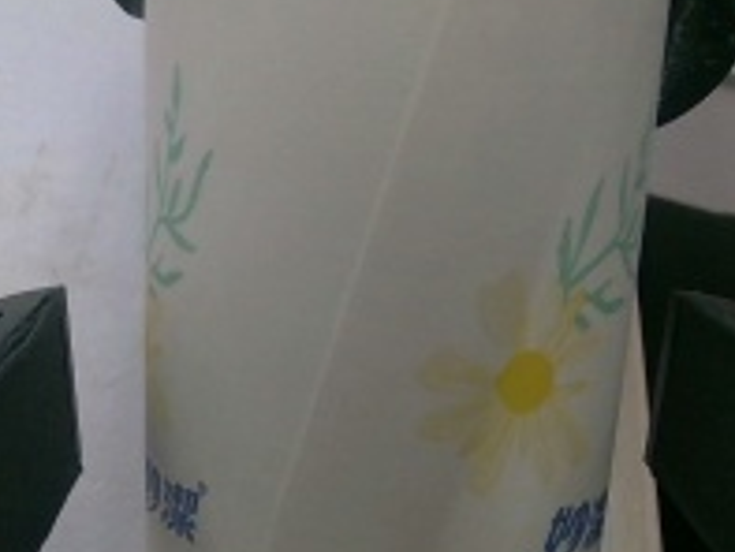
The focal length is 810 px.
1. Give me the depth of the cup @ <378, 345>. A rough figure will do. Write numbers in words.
eighty-five millimetres
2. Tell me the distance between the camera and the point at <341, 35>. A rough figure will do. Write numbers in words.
eighty-one millimetres
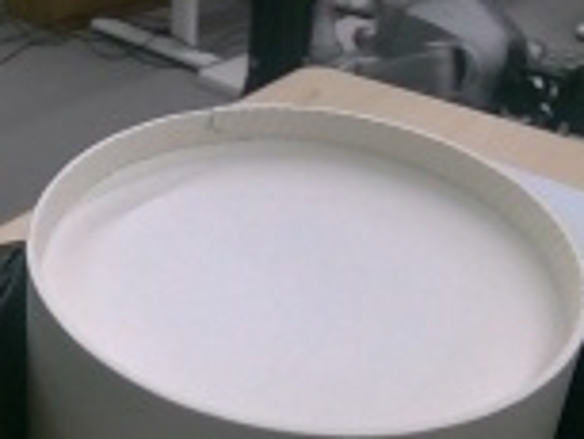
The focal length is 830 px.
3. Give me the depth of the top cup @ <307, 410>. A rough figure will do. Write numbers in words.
seventy-seven millimetres
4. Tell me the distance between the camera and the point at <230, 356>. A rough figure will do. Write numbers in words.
eighty-one millimetres
